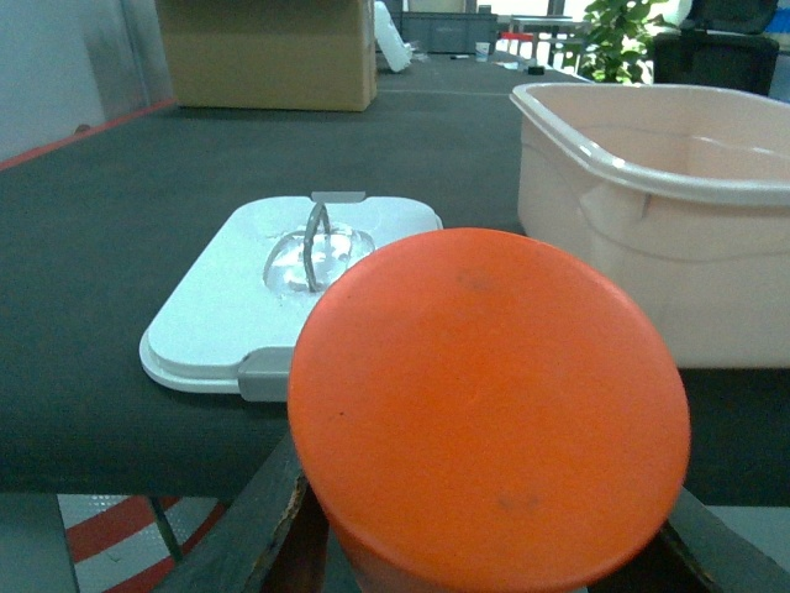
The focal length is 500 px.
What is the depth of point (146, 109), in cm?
117.8
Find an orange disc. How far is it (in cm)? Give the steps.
Position in the image: (489, 408)
Opposite edges: (289, 410), (686, 410)
Size in the image = 686 - 289 = 397 px
Physical size ≈ 5.1 cm
Depth = focal length · physical size / size in the image = 500 · 5.1 / 397 = 6.4 cm
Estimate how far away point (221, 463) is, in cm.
30.7
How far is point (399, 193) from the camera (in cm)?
67.9
